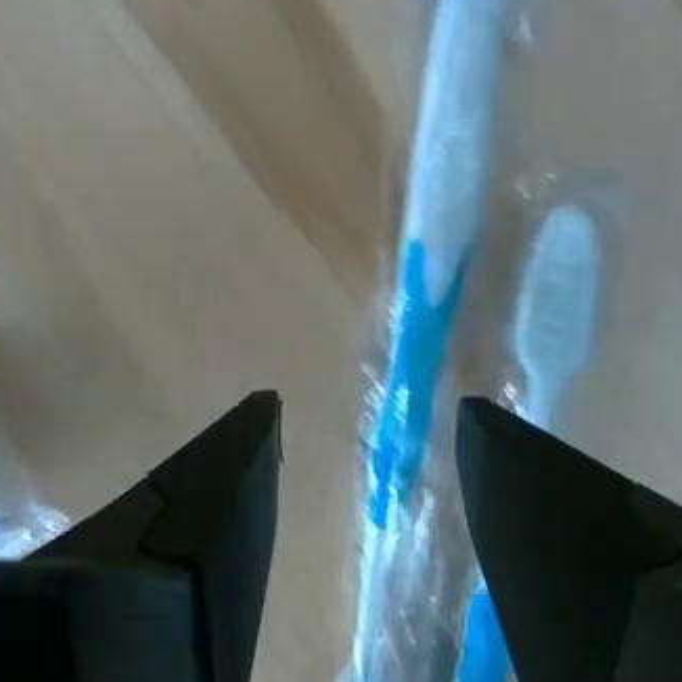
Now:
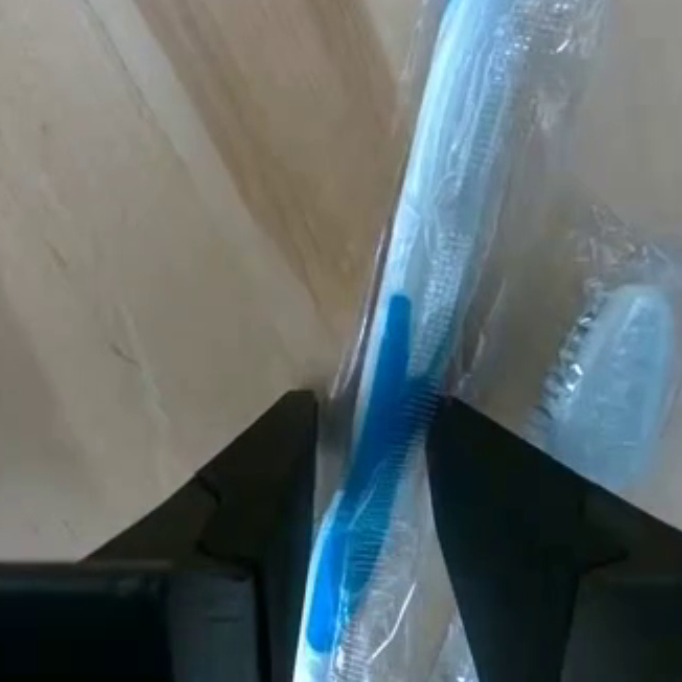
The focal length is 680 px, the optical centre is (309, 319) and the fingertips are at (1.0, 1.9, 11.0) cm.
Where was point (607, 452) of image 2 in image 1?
[555, 335]
